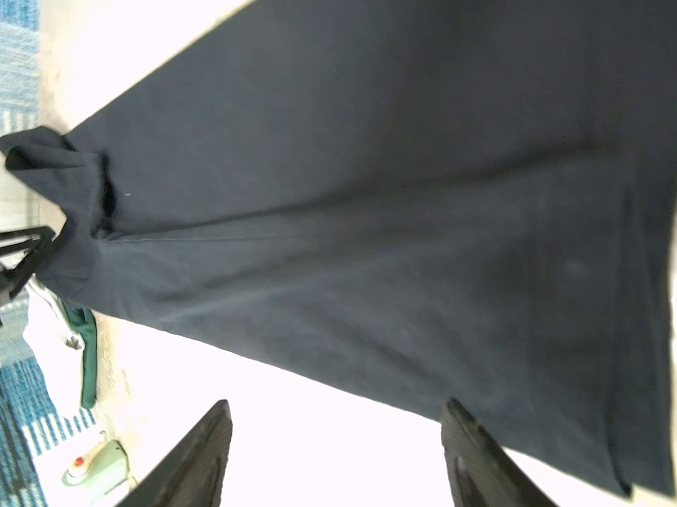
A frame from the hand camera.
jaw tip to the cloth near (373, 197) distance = 94 mm.
